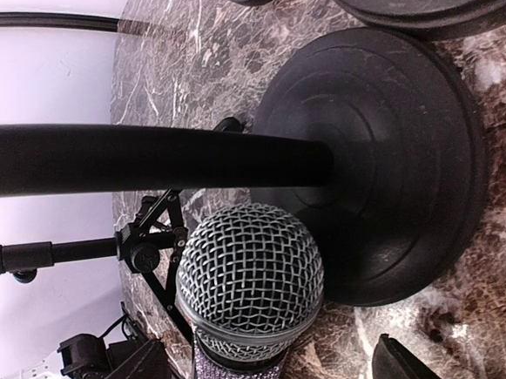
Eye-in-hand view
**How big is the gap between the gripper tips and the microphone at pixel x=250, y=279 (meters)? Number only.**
0.03

